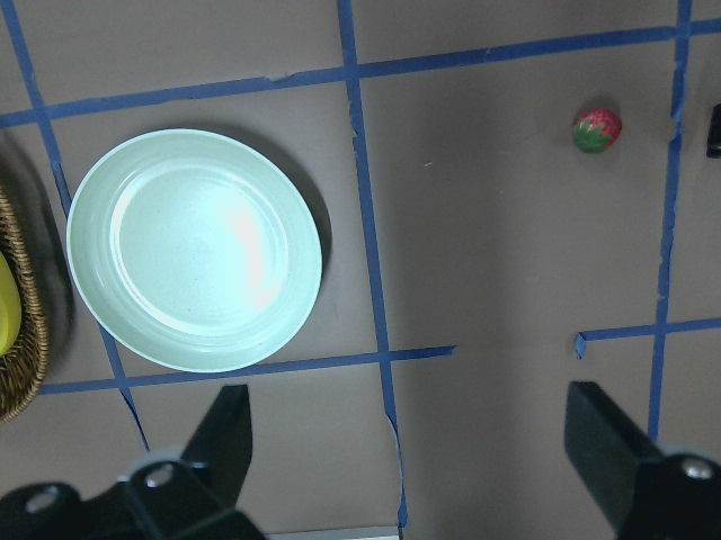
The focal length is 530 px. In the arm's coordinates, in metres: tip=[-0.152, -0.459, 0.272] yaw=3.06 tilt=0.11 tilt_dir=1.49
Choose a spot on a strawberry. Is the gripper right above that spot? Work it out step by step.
Strawberry: at (597, 128)
Where the gripper would land: (390, 210)
Offset right in the picture ≈ 0.146 m
Offset up in the picture ≈ 0.062 m
Picture right, in the arm's axes = (cos(yaw), sin(yaw)) = (cos(3.06), sin(3.06)) = (-0.997, 0.082)
Picture up, in the arm's axes = (-sin(yaw), cos(yaw)) = (-0.082, -0.997)
Move = offset right × picture right + offset up × picture up = 0.146 × (-0.997, 0.082) + 0.062 × (-0.082, -0.997) = (-0.151, -0.050) m
Goal = tip + move = (-0.152, -0.459) + (-0.151, -0.050) = (-0.303, -0.509) m
Length of the move = √((-0.151)² + (-0.050)²) = 0.159 m
Lined up (within 0.02 m)? 0.159 ≥ 0.02, so no
